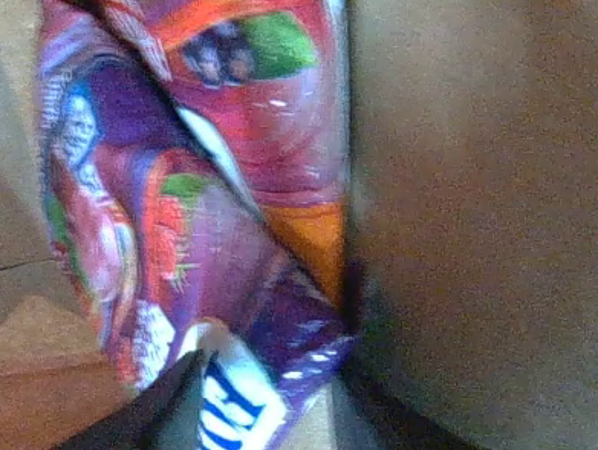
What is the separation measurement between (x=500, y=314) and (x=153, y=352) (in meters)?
0.089

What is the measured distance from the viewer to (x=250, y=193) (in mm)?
121

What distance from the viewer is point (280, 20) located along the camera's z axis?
103mm

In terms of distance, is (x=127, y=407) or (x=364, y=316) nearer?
(x=127, y=407)

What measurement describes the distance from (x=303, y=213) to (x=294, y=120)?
1.8cm

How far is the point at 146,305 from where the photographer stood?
0.470 ft

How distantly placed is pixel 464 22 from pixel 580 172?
0.026 m

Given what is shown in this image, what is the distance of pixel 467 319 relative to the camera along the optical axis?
0.100 m

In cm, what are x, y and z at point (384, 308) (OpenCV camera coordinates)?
(1.7, 1.7, 12.0)

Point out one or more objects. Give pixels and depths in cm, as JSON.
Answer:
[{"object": "glossy purple-and-orange candy packet", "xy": [188, 190], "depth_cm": 12.5}]

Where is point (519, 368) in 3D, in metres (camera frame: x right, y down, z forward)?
(0.034, 0.022, 0.093)

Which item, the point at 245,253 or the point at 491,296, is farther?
the point at 245,253

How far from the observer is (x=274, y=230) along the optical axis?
12.2cm

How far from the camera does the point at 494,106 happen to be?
0.277 ft

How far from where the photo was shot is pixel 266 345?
0.118 m

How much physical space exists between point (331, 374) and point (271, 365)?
1.4 centimetres

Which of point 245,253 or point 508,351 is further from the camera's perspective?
point 245,253

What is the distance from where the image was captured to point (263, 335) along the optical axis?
4.67 inches
